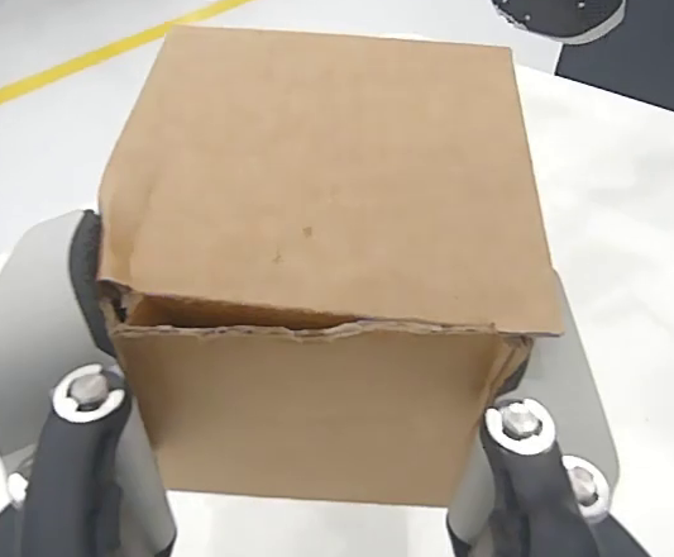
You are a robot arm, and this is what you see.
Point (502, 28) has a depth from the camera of 93.7 in.
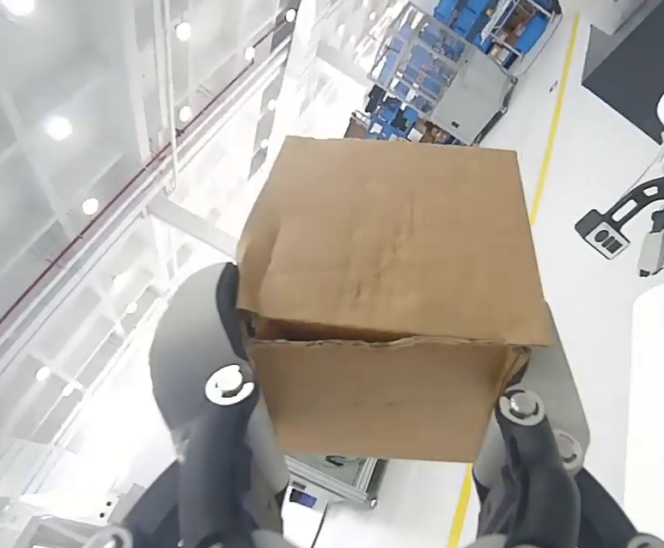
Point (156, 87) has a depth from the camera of 291.7 in.
